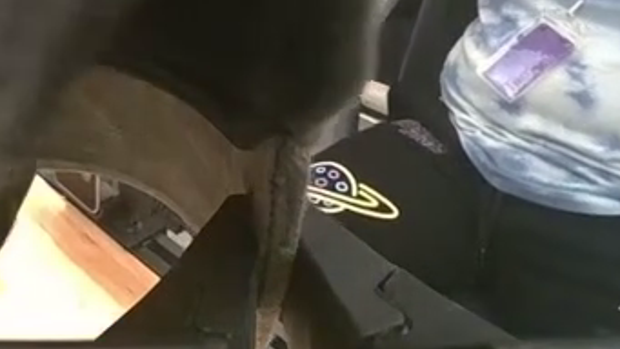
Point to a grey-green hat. grey-green hat not found
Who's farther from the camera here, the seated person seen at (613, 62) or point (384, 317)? the seated person seen at (613, 62)
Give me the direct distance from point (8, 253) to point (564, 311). 558 millimeters
